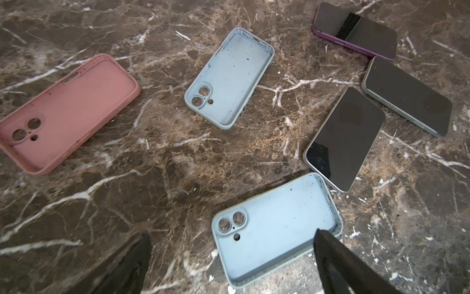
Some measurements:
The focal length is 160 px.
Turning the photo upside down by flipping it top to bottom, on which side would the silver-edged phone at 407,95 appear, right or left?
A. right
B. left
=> A
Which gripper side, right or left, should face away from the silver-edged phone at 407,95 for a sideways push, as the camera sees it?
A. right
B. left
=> B
